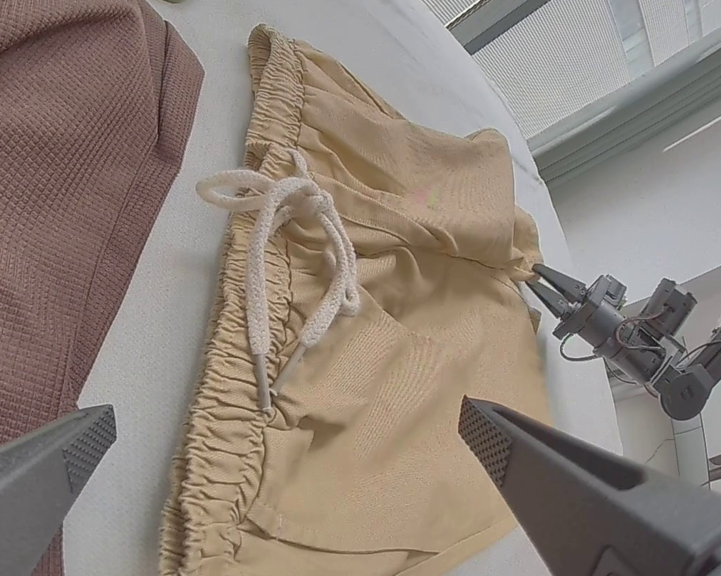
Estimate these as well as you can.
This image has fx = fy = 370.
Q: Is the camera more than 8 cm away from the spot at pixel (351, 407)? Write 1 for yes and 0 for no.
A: 1
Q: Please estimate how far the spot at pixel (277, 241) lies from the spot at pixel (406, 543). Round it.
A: 19 cm.
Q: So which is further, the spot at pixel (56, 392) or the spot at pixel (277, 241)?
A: The spot at pixel (277, 241).
